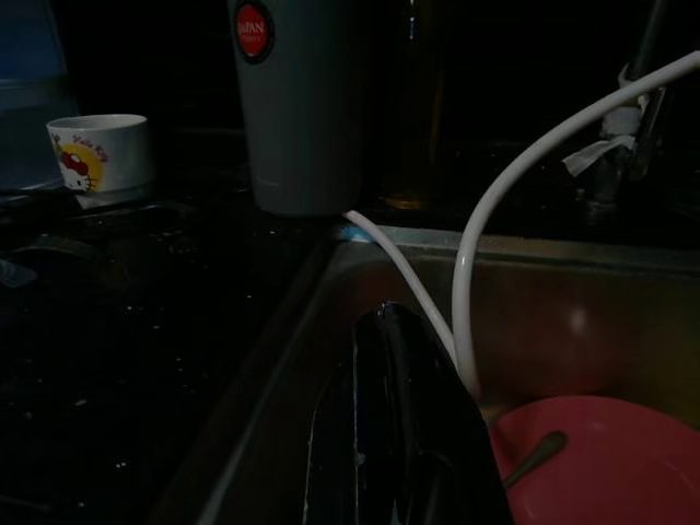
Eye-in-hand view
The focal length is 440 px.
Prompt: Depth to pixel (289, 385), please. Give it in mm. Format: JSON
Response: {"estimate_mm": 294}

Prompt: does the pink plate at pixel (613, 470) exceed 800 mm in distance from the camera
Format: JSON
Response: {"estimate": false}

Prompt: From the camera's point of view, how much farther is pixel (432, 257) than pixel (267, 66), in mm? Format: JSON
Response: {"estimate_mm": 65}

